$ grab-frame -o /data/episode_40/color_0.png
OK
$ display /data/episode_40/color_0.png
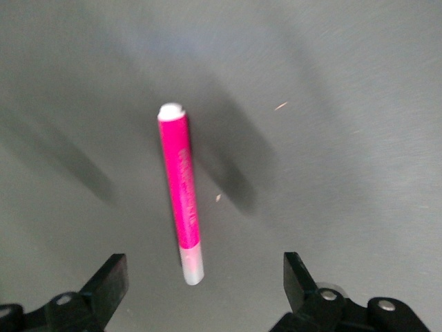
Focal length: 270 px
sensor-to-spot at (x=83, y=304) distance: 10.4 cm
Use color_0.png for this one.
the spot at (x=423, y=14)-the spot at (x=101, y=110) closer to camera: the spot at (x=423, y=14)
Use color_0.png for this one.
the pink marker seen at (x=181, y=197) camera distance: 16.4 cm
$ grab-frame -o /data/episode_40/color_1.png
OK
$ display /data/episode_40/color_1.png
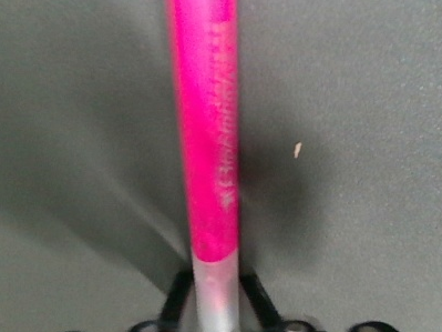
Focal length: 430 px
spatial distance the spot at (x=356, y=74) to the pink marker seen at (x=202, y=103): 4.2 cm
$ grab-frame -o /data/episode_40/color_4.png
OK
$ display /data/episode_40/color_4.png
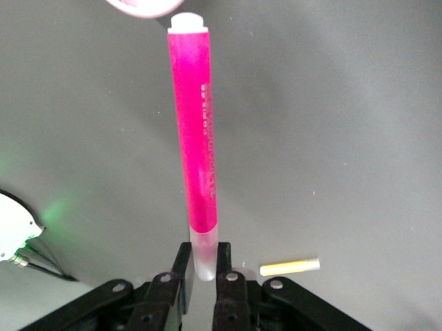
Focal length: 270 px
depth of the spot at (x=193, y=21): 8.1 cm
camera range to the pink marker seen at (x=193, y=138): 9.7 cm
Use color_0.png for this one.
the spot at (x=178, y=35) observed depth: 13.7 cm
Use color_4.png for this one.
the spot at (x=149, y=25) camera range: 29.7 cm
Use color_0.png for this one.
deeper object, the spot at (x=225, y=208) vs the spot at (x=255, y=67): the spot at (x=225, y=208)
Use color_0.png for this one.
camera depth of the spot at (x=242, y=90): 14.6 cm
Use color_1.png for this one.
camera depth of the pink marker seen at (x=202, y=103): 10.7 cm
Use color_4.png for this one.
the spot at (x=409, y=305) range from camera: 61.7 cm
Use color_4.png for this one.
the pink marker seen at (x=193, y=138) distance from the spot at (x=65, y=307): 8.0 cm
